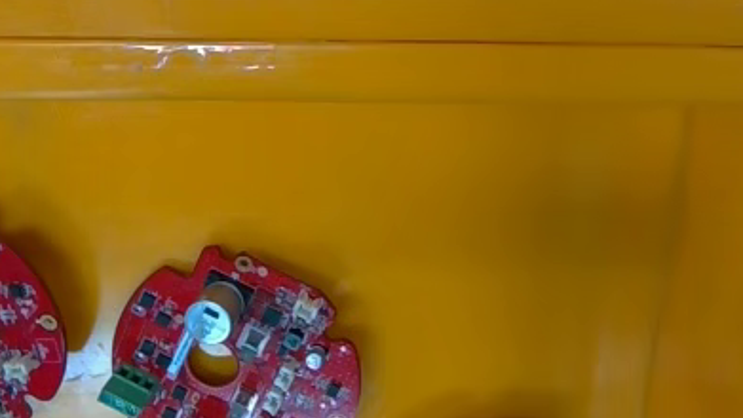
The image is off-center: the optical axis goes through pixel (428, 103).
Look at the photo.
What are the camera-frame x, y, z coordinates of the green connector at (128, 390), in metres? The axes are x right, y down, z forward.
(-0.106, 0.101, 0.262)
